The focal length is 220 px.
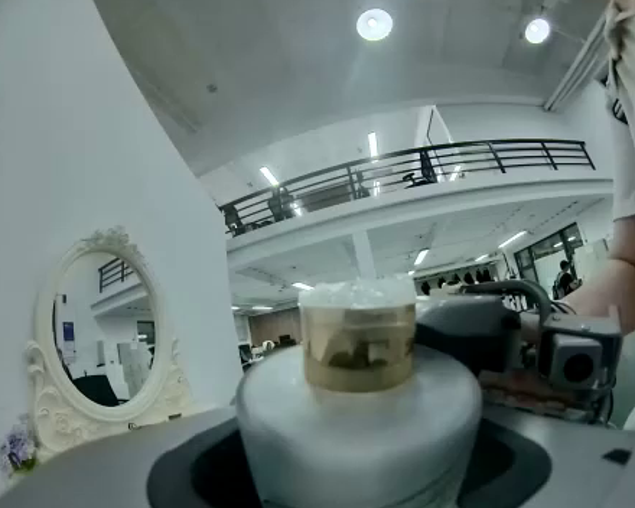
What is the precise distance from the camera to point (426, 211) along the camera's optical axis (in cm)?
299.0

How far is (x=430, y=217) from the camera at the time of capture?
3.001m

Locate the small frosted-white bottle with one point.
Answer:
(358, 427)

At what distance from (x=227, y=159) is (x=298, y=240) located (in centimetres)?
283.4

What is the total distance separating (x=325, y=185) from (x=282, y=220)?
0.955m

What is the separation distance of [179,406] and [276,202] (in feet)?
11.766

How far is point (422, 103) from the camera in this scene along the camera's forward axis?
12.250 feet

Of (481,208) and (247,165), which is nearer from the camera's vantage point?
(481,208)

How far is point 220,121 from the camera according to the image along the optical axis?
4.000 meters

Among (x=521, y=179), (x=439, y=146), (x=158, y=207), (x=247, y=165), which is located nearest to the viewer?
(x=158, y=207)

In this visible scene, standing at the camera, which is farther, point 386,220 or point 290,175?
point 290,175

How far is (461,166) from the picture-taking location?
3.325 metres

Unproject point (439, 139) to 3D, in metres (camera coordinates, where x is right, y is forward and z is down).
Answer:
(2.415, 3.944, -2.487)

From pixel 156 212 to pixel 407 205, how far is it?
3019 millimetres

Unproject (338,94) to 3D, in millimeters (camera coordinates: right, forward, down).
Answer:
(297, 3714, -2986)

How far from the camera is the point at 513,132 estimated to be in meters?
3.311

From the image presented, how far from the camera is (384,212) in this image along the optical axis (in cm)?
314.1

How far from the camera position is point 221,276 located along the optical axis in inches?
55.37
